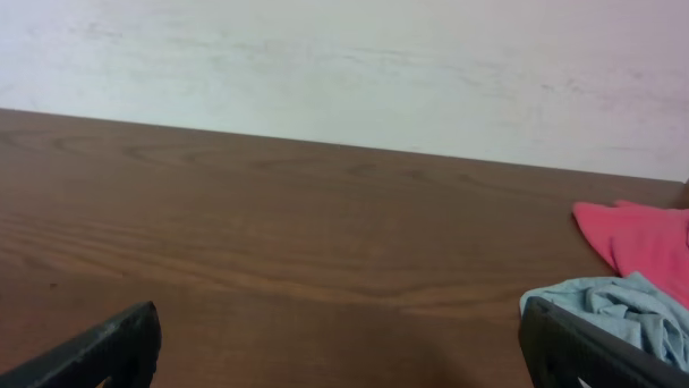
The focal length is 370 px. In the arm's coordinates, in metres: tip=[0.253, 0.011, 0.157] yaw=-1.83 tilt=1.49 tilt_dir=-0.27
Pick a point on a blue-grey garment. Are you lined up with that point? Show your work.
Blue-grey garment: at (623, 304)
Where the gripper would land if it went straight down: below the picture
Offset right in the picture ≈ 0.242 m
Offset up in the picture ≈ 0.150 m
Picture right, in the arm's axes = (cos(yaw), sin(yaw)) = (cos(-1.83), sin(-1.83)) = (-0.256, -0.967)
Picture up, in the arm's axes = (-sin(yaw), cos(yaw)) = (0.967, -0.256)
Move = offset right · picture right + offset up · picture up = 0.242 · (-0.256, -0.967) + 0.150 · (0.967, -0.256) = (0.083, -0.272) m
Goal = tip + move = (0.253, 0.011) + (0.083, -0.272) = (0.336, -0.261) m
Length of the move = √(0.083² + (-0.272)²) = 0.284 m
Lined up (within 0.02 m)? 0.284 ≥ 0.02, so no
